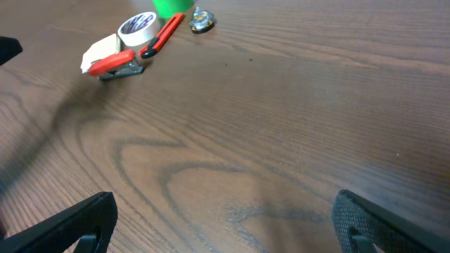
Suppose the photo fades out column by column, beginning on the right. Is the stapler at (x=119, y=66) gone before the middle of the picture? no
If the stapler slid sideways at a constant speed, which way, left or right, would get it out of the photo later? right
